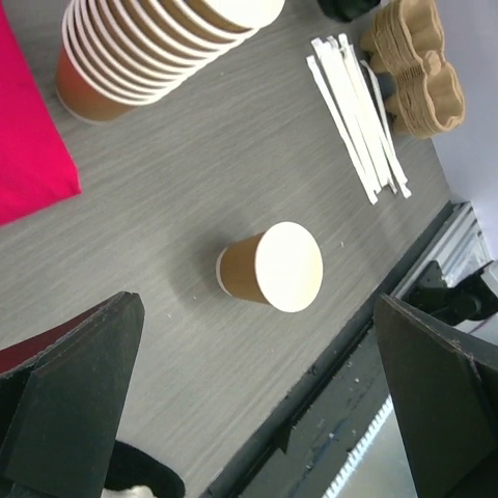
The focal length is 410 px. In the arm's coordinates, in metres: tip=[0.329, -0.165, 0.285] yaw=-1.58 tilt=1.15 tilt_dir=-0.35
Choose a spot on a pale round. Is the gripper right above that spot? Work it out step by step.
Pale round: pixel (289, 261)
Spot straight below the gripper: (76, 310)
Error right in the picture ≈ 0.174 m
Error up in the picture ≈ 0.049 m
Picture right, in the arm's axes = (cos(yaw), sin(yaw)) = (cos(-1.58), sin(-1.58)) = (-0.009, -1.000)
Picture up, in the arm's axes = (-sin(yaw), cos(yaw)) = (1.000, -0.009)
Move = error right × picture right + error up × picture up = 0.174 × (-0.009, -1.000) + 0.049 × (1.000, -0.009) = (0.047, -0.174) m
Target = tip + move = (0.329, -0.165) + (0.047, -0.174) = (0.376, -0.339) m
Length of the move = √(0.047² + (-0.174)²) = 0.180 m
Lined up (within 0.02 m)? 0.180 ≥ 0.02, so no
